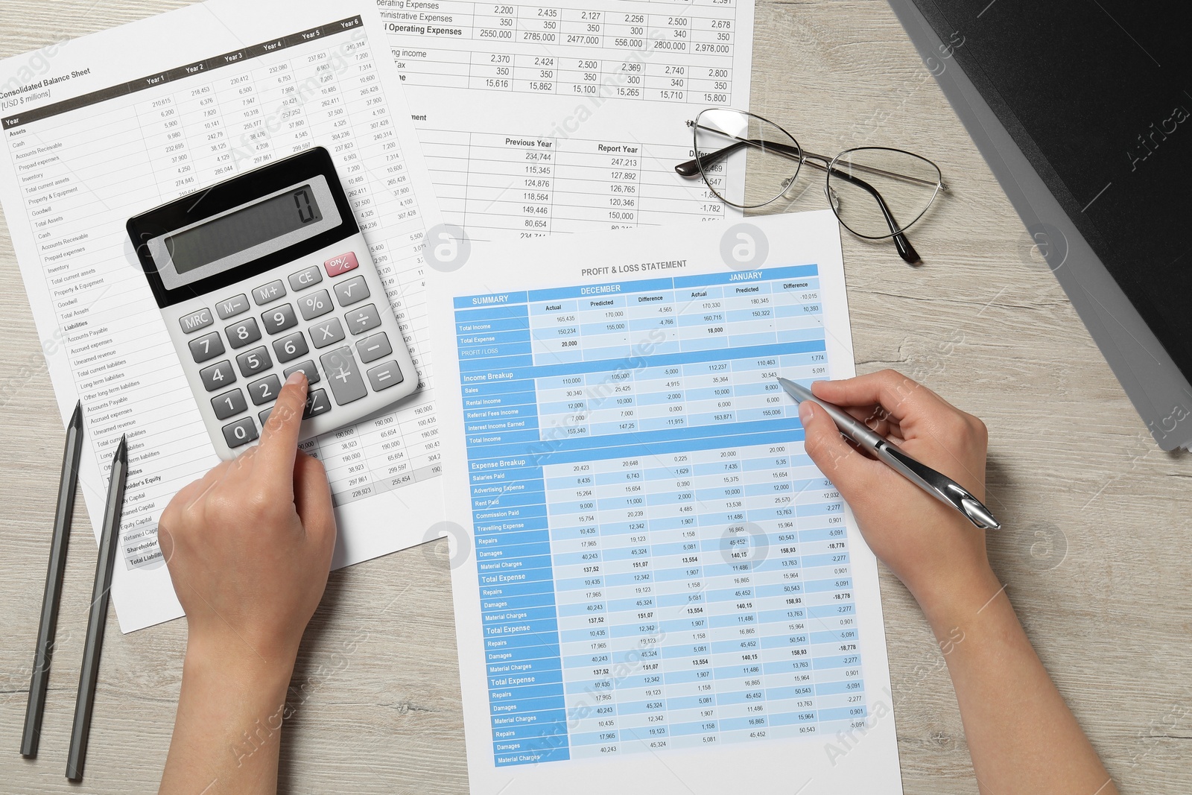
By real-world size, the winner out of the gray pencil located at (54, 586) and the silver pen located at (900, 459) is the gray pencil.
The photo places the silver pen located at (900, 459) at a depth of 39.4 centimeters.
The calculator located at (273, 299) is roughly 10.9 centimeters across.
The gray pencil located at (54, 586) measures 0.7 centimeters across.
